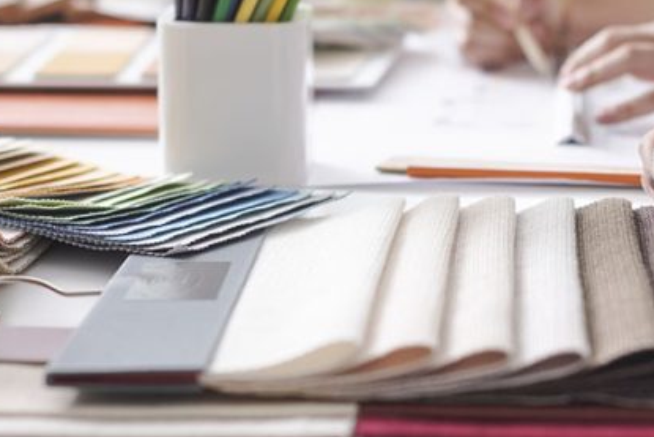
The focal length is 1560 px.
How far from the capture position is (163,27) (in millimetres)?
926

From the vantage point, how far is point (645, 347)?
0.58 m

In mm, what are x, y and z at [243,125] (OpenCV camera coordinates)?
(-49, -55, 928)

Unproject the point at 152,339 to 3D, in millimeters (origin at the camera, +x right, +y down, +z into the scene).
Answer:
(-69, 48, 634)

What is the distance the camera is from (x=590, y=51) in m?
1.14

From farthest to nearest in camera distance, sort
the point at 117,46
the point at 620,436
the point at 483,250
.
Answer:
the point at 117,46 → the point at 483,250 → the point at 620,436

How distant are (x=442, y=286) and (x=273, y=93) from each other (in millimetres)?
289

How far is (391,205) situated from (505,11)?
596 millimetres

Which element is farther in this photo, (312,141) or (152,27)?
(152,27)

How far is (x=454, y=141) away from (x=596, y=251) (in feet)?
1.16

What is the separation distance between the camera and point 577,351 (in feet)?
1.93

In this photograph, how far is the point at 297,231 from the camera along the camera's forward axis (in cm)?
78

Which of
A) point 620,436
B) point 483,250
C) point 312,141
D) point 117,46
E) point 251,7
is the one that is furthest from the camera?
point 117,46

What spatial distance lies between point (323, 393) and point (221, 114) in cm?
36

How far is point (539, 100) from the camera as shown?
4.01 ft

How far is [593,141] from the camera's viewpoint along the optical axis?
1060 mm

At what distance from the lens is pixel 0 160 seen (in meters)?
0.91

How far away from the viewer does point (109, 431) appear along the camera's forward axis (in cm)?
58

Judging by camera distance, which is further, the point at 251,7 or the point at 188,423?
the point at 251,7

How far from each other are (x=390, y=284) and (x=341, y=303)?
0.04m

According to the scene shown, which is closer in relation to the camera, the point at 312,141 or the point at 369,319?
the point at 369,319

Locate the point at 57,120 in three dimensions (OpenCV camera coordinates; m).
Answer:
(-0.19, -0.07, 1.11)

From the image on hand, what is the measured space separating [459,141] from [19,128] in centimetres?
30
